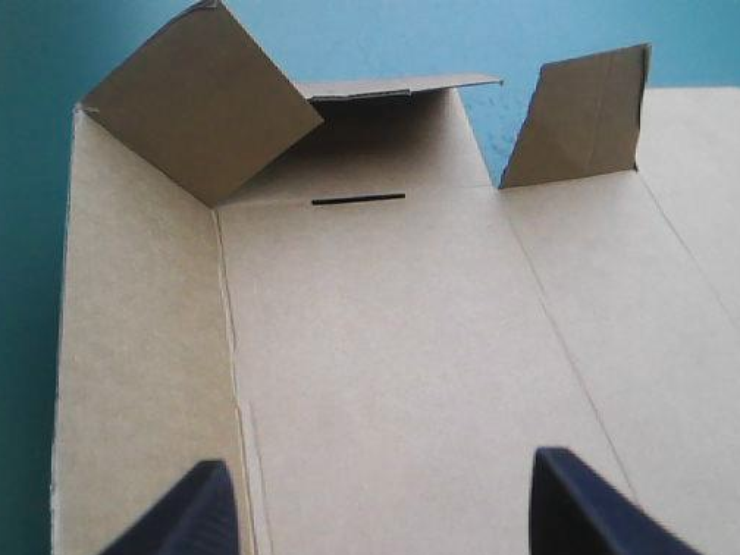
How much left-right adjustment before the fingers are lined up with the box at (309, 297)?
Looks like 3.6 cm to the left.
Along the approach vector, what's the offset from the TCP to the box at (309, 297)?
About 27.9 cm, forward only.
